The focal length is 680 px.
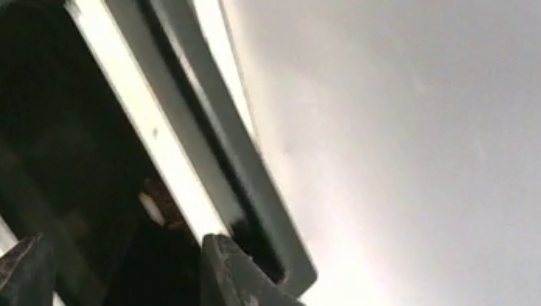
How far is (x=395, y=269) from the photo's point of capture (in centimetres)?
28.6

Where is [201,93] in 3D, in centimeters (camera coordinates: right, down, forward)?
(-1.7, -1.4, 16.2)

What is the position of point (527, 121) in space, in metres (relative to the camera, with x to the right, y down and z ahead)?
(0.070, -0.009, 0.203)

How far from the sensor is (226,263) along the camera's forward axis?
122 mm

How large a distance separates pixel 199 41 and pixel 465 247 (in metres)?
0.134

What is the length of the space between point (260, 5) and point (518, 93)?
113 millimetres

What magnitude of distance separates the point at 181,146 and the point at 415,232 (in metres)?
0.121

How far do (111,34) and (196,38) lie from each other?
0.020m

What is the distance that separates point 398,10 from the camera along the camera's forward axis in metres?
0.222

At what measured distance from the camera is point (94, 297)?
200mm

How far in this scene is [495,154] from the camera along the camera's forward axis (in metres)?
0.217

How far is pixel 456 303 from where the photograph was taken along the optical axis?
0.870 feet

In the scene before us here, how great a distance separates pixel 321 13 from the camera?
0.251 m

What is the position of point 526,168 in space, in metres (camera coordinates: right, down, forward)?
(0.073, 0.005, 0.210)

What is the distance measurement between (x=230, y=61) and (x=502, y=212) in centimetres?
11.5

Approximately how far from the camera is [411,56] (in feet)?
0.743

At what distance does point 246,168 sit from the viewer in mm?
176
